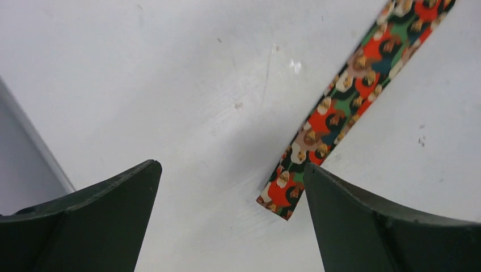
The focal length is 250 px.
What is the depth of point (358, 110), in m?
0.249
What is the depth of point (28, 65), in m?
0.298
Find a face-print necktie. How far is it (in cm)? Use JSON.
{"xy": [409, 18], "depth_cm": 23.3}
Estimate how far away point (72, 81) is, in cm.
29.2
